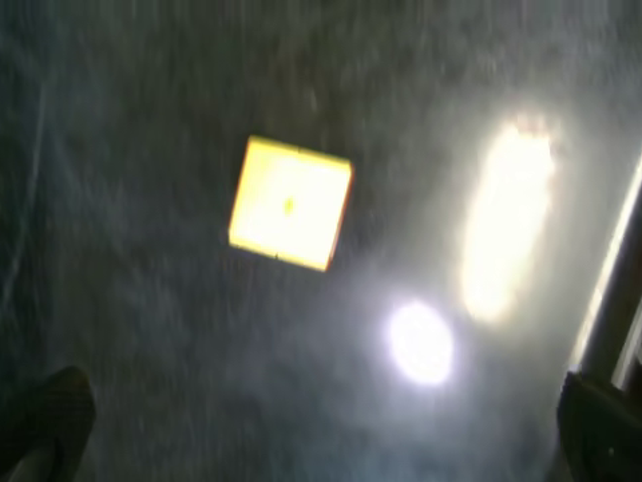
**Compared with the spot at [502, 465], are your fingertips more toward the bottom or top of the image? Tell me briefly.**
The fingertips are nearer the top of the image than the spot at [502, 465].

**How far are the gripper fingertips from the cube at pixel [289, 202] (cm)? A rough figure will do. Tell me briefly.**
It measures 13 cm.

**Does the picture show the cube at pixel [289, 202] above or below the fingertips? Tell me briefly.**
In the picture, the cube at pixel [289, 202] is above the fingertips.

